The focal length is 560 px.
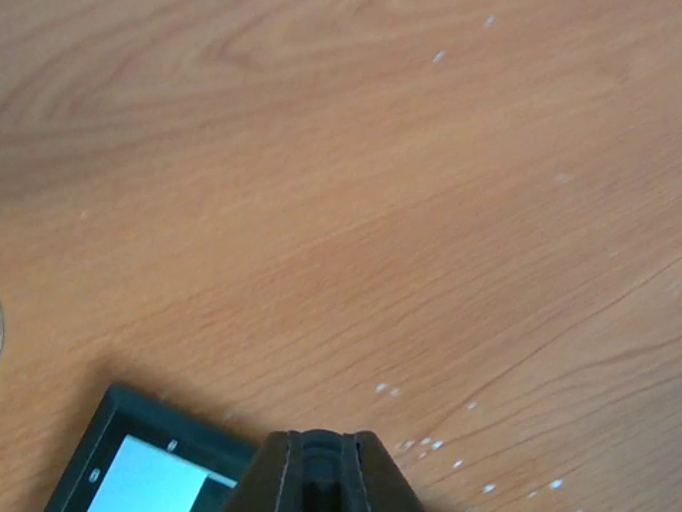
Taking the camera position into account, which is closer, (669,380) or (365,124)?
(365,124)

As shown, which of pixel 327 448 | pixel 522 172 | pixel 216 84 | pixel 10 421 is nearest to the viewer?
pixel 327 448

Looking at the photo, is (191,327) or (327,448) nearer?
(327,448)

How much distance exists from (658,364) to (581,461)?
0.065 m

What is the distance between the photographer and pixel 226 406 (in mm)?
222

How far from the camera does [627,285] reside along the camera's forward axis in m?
0.282

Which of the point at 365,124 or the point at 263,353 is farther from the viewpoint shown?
the point at 365,124

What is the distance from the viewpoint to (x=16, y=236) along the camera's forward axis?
0.208m

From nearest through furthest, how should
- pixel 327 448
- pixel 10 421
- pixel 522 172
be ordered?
pixel 327 448
pixel 10 421
pixel 522 172

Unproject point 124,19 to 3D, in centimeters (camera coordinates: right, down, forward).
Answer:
(-9.2, -10.0, 23.0)

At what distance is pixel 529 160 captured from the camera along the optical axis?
27.6cm

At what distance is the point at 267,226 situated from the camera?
9.29 inches

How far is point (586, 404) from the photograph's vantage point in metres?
0.267

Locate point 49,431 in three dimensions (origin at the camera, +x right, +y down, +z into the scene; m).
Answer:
(-0.110, 0.066, 0.203)

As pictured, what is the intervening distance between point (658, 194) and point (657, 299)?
0.180 feet

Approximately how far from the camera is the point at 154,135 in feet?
0.746

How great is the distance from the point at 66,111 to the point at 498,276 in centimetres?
20.1

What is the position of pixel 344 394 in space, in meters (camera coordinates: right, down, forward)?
(0.001, 0.059, 0.236)

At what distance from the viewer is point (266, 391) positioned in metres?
0.227

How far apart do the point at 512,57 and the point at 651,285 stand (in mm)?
134

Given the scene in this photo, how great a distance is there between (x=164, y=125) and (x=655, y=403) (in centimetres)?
26.6

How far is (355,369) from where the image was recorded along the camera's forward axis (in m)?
0.239

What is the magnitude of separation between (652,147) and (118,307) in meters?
0.275
